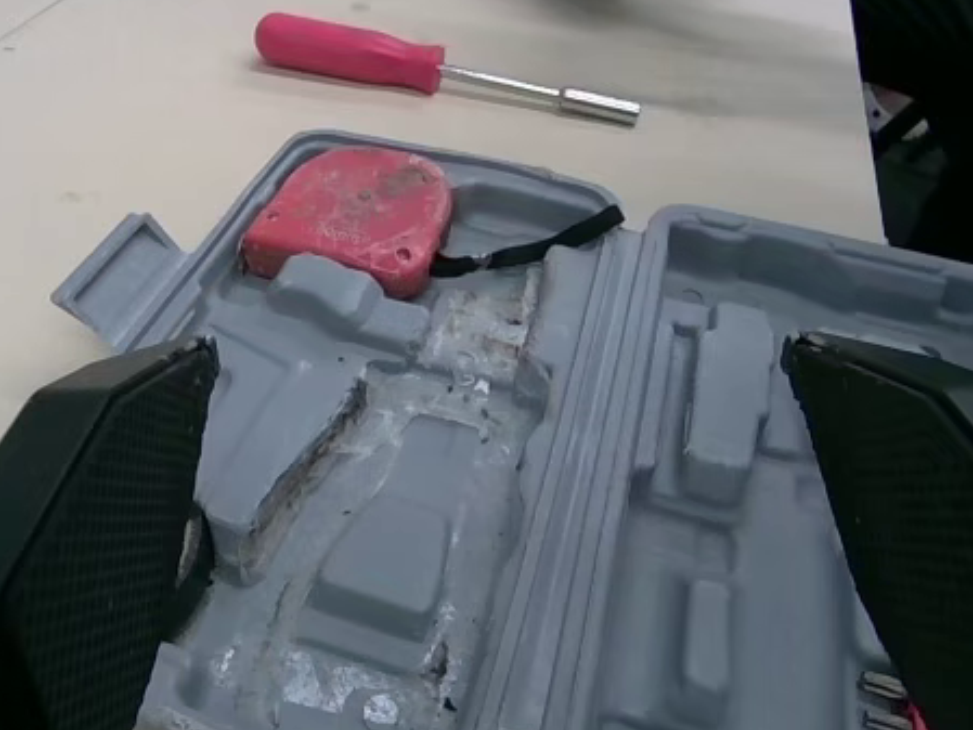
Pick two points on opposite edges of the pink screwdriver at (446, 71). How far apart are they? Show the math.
Actual size ≈ 17.2 cm
Endpoints: (257, 35), (640, 108)
Size in the image = √((640 - 257)² + (108 - 35)²) = 390 px
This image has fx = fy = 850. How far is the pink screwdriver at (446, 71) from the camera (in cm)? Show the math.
Distance = focal length × actual size / size in the image = 850 × 17.2 / 390 = 37.5 cm
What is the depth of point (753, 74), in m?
0.403
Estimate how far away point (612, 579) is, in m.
0.186
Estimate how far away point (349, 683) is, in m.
0.177
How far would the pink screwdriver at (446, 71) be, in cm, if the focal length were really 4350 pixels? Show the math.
Distance = focal length × actual size / size in the image = 4350 × 17.2 / 390 = 191.8 cm
